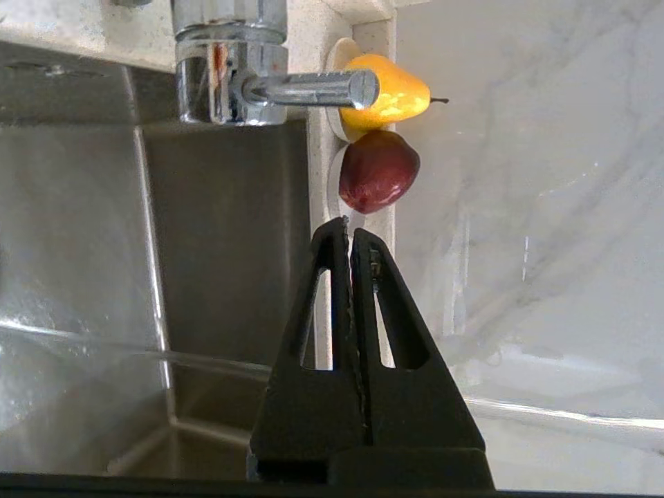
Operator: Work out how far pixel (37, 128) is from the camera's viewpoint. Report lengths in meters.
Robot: Maybe 0.40m.
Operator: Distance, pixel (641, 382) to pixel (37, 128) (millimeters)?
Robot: About 681mm.
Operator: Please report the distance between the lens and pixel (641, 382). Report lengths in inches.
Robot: I'd estimate 20in.
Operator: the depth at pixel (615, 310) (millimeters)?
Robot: Approximately 512mm.
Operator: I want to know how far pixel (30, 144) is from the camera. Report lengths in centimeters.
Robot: Depth: 40cm.
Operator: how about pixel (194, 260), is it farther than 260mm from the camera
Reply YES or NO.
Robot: YES
